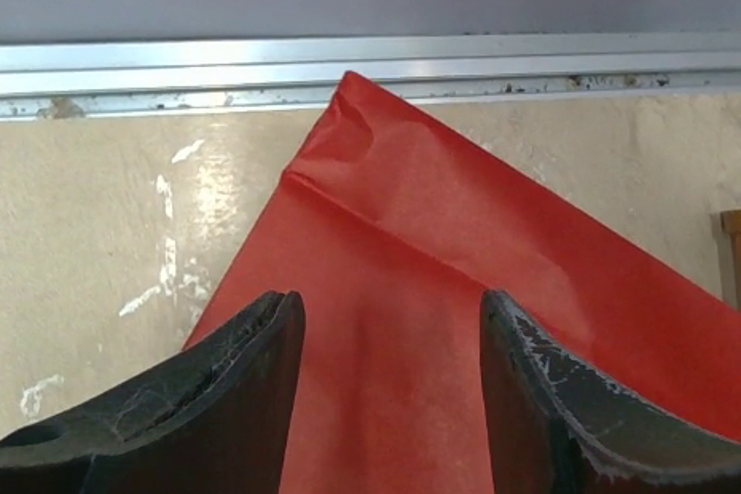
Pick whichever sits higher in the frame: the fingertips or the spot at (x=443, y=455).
the fingertips
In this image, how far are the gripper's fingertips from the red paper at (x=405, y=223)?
about 7.0 cm
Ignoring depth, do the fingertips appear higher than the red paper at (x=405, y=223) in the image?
no
